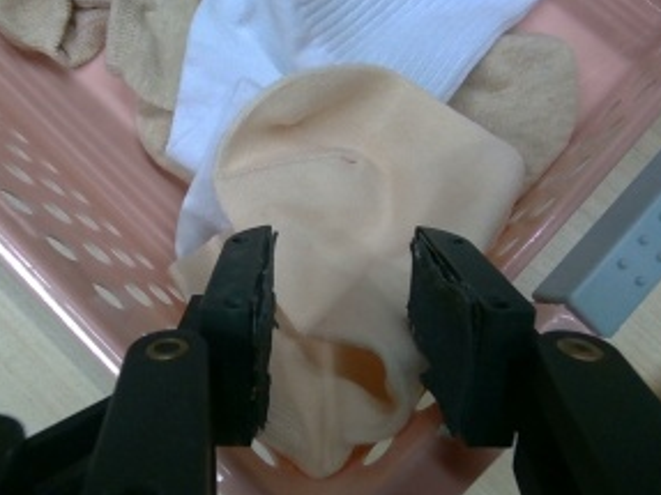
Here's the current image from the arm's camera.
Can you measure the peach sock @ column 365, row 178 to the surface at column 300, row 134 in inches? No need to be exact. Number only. 1
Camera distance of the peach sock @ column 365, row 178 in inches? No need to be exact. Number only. 5
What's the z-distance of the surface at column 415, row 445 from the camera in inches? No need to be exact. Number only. 3
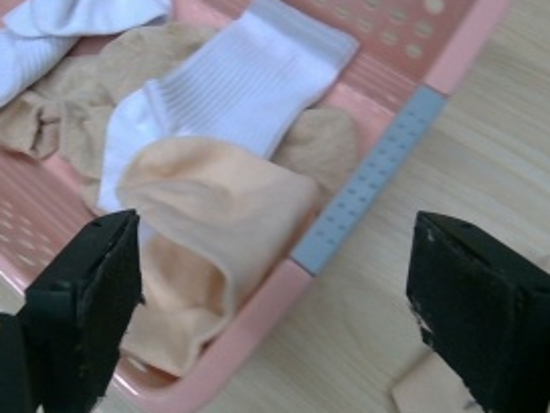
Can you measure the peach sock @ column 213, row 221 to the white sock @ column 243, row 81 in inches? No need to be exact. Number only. 4
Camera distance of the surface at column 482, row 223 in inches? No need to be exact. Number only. 9
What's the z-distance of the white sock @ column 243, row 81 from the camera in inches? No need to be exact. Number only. 9
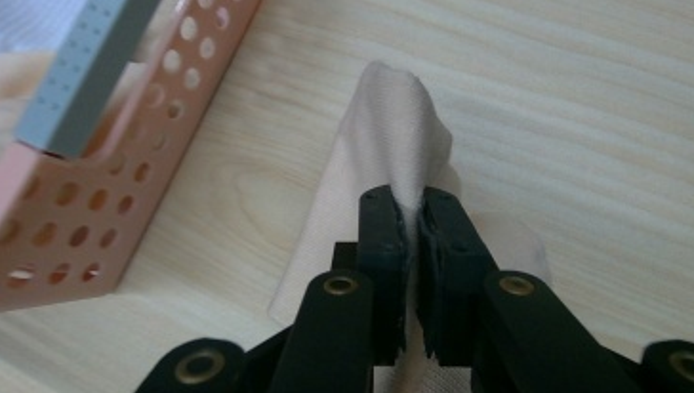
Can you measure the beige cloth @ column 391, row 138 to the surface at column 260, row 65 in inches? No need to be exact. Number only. 4
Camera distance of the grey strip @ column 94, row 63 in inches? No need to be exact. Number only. 5
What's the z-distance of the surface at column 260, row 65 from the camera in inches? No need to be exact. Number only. 8
